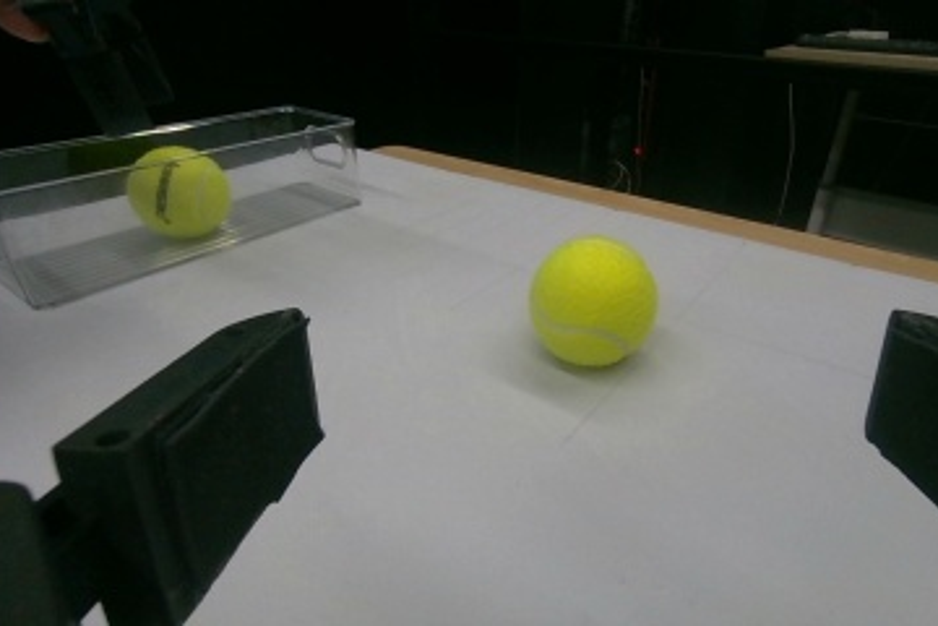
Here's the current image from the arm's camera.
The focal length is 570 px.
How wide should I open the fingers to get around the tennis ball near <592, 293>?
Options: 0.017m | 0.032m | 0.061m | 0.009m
0.061m
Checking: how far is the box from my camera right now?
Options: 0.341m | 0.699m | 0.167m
0.341m
